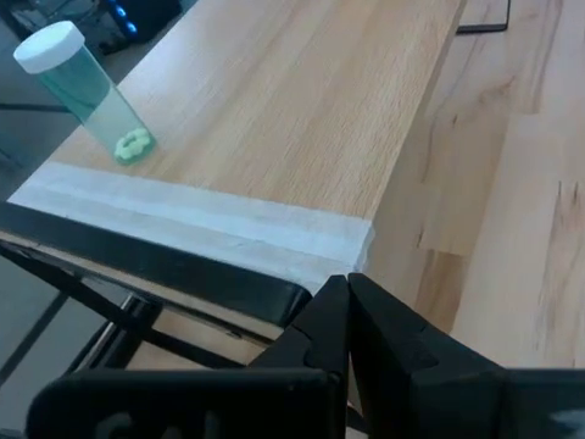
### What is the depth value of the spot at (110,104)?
19.6 cm

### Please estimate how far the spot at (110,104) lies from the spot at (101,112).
0.6 cm

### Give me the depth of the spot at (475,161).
31.7 cm

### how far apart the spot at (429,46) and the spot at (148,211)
15.4 cm

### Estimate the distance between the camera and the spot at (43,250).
16.5 cm

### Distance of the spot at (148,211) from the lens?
18.4 cm

